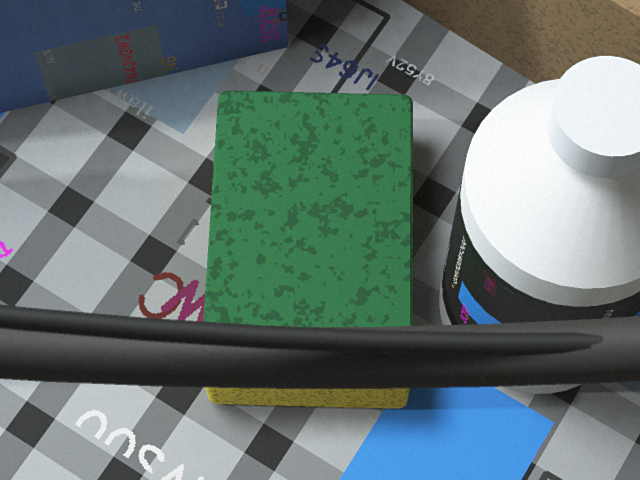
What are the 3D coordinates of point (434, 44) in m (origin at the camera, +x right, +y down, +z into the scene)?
(0.045, -0.077, 0.540)

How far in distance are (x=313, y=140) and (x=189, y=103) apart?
68 millimetres

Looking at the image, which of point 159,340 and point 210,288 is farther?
point 210,288

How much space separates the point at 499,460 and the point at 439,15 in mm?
177

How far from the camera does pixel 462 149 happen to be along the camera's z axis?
0.522m

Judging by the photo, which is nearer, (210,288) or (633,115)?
(633,115)

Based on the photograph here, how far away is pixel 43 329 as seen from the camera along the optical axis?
0.198 metres

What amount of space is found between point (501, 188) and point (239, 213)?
4.60 inches

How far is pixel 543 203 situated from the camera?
0.380 meters

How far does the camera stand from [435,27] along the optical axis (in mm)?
543

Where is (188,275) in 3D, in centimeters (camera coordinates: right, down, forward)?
(-4.8, 1.3, 50.2)

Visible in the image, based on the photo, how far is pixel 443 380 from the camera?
0.202 meters

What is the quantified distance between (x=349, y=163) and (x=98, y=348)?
0.282 metres

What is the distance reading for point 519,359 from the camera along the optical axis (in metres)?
0.198

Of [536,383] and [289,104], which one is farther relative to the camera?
[289,104]

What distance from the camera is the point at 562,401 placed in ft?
1.584

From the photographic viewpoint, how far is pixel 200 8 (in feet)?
1.637
